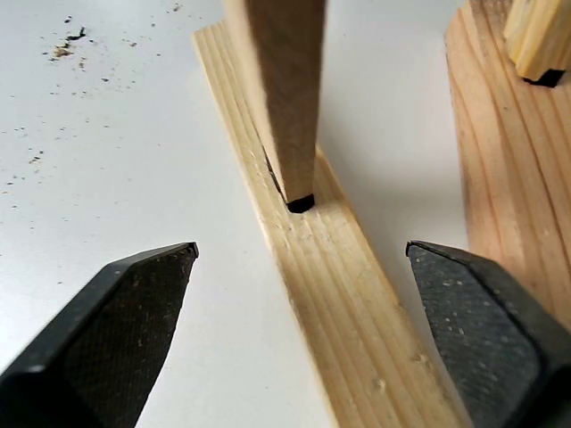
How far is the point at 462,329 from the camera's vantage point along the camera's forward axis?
0.067 m

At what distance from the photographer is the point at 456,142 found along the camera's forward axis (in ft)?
0.462

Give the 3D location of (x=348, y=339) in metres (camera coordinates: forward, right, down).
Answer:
(0.093, 0.018, 0.037)

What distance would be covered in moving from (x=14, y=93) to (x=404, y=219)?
9.14 inches

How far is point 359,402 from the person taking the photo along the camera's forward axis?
0.086 meters

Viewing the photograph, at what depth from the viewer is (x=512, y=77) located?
126mm

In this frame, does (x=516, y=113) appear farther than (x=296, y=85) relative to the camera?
Yes

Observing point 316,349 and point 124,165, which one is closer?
point 316,349

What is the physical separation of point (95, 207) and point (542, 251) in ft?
0.621

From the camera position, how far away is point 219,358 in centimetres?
10.6

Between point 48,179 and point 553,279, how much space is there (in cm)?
22.3

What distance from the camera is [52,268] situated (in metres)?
0.120

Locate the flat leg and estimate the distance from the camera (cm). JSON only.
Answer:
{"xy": [331, 293], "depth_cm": 9.8}

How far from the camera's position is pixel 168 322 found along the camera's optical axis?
81mm

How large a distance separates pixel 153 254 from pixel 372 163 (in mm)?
107

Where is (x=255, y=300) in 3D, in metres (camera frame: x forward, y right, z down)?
(0.114, -0.017, 0.029)

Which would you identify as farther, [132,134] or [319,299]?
[132,134]

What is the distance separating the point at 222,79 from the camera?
5.27 inches
